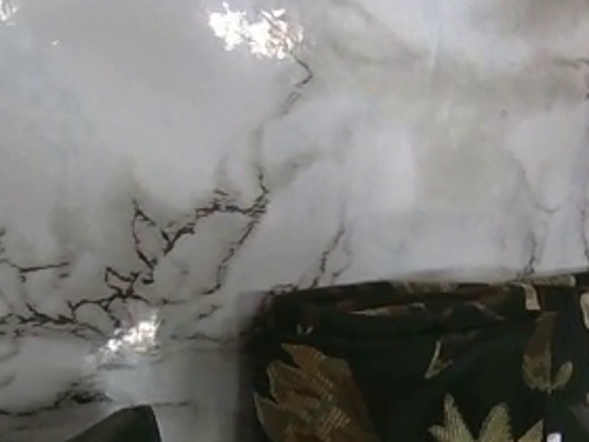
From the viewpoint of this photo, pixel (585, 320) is 9.5 in away.
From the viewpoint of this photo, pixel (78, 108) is 5.8 in away.
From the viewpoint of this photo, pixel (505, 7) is 8.5 in away.
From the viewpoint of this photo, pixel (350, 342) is 6.1 in away.
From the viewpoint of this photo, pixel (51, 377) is 6.0 in away.
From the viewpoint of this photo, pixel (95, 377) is 6.2 in away.
